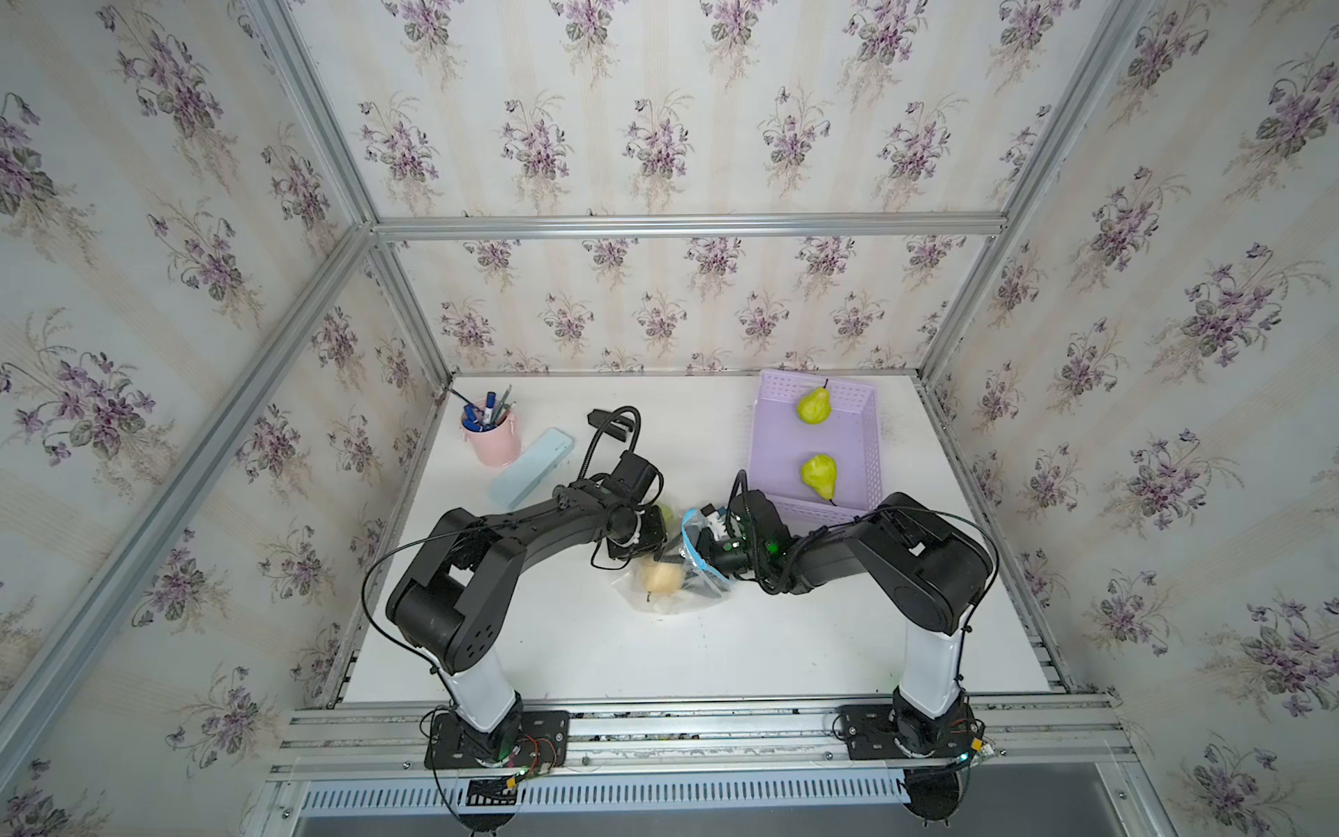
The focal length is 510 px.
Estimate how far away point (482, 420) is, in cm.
102.7
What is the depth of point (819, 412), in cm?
109.1
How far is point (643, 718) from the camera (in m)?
0.776
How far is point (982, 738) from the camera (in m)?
0.726
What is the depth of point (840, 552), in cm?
61.5
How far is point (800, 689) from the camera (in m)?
0.796
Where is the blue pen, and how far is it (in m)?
(491, 397), 1.016 m
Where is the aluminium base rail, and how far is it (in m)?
(773, 762), 0.733 m
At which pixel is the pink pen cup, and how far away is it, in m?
(498, 445), 1.057 m
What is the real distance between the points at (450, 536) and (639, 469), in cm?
31.3
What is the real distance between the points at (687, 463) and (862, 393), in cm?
41.3
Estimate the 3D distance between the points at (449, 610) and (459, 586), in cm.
3.6
